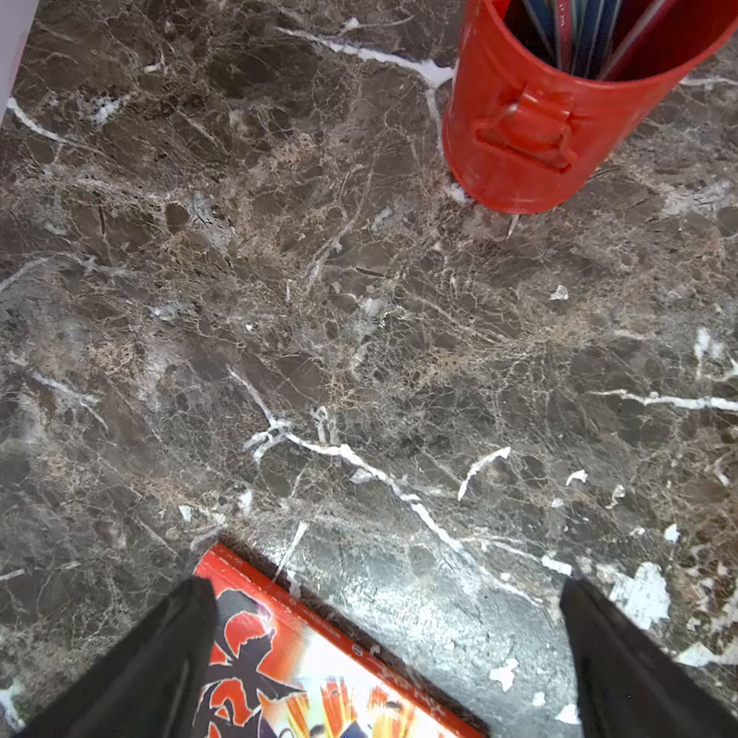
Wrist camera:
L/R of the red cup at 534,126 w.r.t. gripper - Right
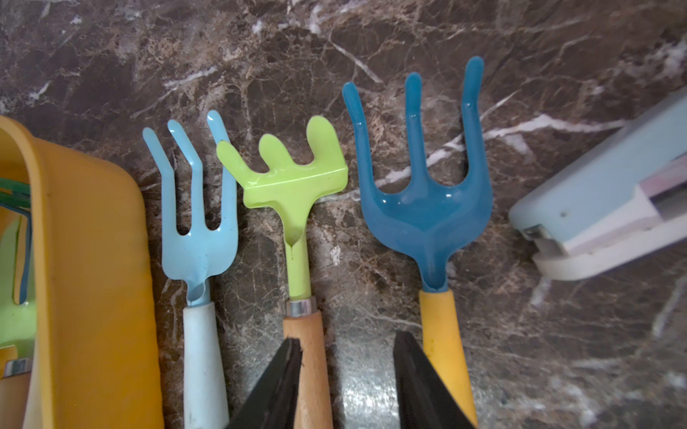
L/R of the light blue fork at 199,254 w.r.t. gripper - Left
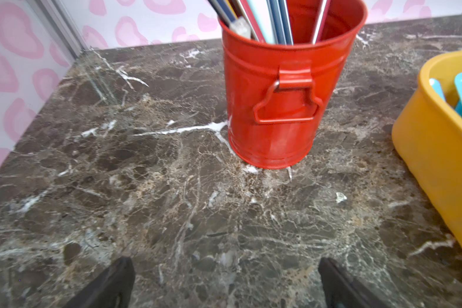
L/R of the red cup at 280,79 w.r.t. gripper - Right
